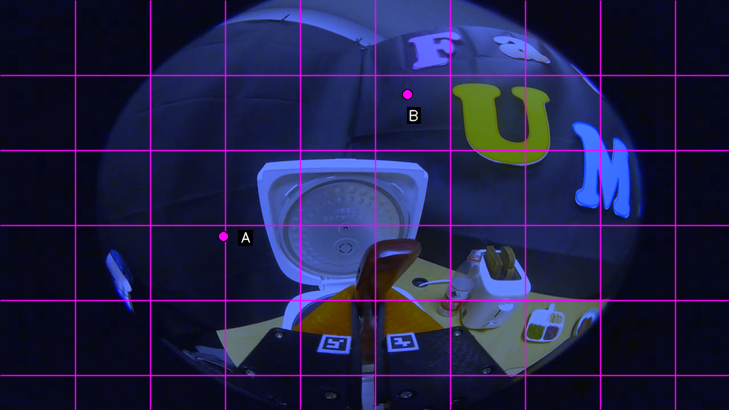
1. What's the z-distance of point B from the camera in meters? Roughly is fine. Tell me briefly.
Depth: 0.62 m.
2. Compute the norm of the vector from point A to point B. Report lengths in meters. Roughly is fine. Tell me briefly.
1.09 m or so.
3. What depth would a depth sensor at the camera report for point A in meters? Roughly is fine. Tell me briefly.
Around 0.66 m.
